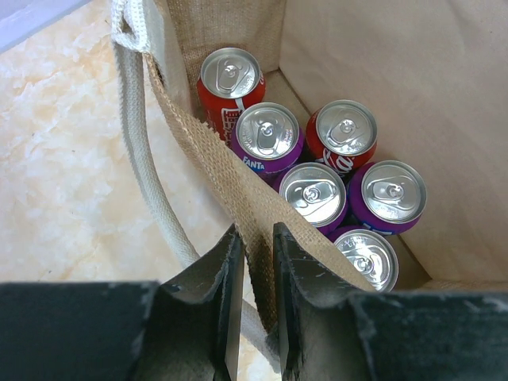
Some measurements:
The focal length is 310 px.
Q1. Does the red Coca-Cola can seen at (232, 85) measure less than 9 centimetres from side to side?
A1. Yes

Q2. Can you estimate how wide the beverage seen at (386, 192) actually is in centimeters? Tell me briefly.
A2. Width-wise, the beverage seen at (386, 192) comes in at 6.2 centimetres.

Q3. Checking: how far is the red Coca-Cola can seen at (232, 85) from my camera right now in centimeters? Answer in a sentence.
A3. The depth of the red Coca-Cola can seen at (232, 85) is 27.6 centimetres.

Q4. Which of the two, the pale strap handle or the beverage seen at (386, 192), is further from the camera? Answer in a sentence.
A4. Out of the pale strap handle and the beverage seen at (386, 192), the one further from the camera is the beverage.

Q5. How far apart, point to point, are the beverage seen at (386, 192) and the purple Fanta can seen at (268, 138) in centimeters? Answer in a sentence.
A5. The straight-line distance between the beverage seen at (386, 192) and the purple Fanta can seen at (268, 138) is 10.7 centimetres.

